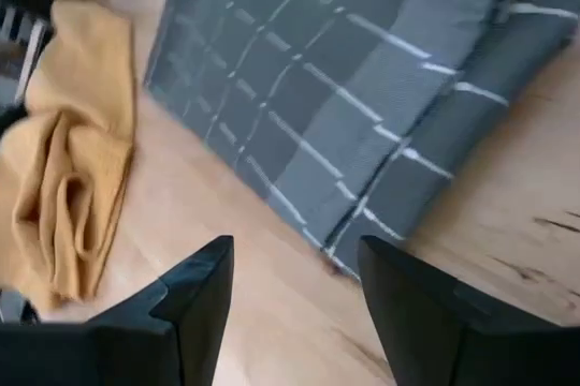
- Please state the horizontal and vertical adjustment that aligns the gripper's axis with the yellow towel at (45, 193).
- 22.7 cm left, 6.1 cm down.
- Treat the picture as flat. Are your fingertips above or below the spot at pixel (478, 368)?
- Above.
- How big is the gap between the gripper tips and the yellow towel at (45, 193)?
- About 32.1 cm.
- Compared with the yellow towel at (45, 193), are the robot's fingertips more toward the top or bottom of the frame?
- Bottom.
